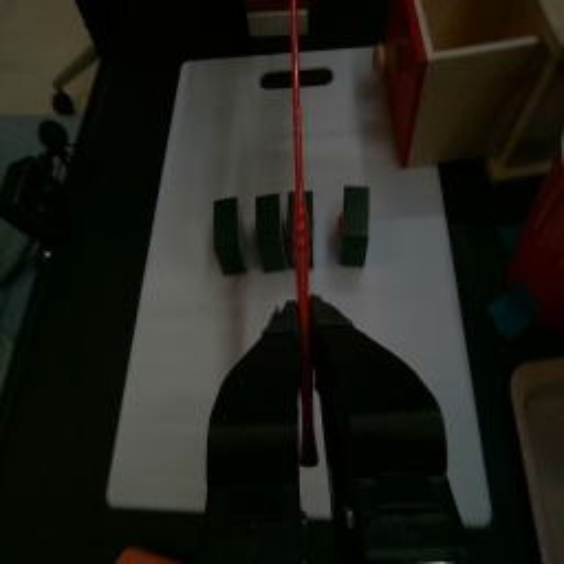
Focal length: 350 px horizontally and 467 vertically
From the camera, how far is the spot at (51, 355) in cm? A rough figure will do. 27 cm
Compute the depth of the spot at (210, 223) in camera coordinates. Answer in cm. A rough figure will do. 30 cm
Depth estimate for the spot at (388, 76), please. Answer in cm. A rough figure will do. 31 cm
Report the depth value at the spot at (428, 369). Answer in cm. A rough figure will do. 24 cm
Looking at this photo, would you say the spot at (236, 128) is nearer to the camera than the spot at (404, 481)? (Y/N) N
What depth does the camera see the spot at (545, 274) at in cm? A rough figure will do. 22 cm
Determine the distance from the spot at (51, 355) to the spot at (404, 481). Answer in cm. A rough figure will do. 29 cm
